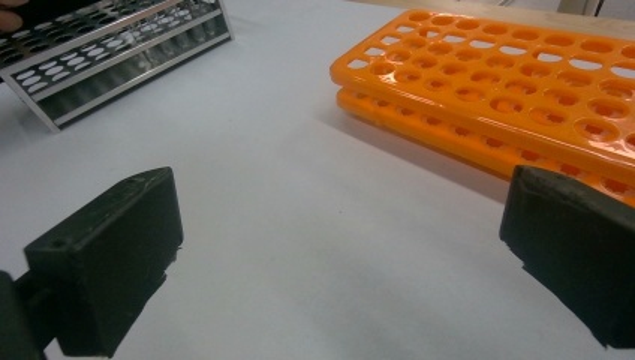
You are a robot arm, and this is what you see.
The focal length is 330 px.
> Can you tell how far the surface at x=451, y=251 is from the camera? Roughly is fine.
19cm.
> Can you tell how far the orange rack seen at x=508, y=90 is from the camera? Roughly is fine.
20cm.
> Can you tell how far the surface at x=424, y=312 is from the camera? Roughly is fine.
17cm.
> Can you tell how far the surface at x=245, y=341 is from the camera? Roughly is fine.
17cm.
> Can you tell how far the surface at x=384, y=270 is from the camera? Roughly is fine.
19cm.
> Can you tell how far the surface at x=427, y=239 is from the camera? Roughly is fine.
20cm.
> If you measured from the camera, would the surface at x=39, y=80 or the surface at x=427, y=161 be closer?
The surface at x=427, y=161.
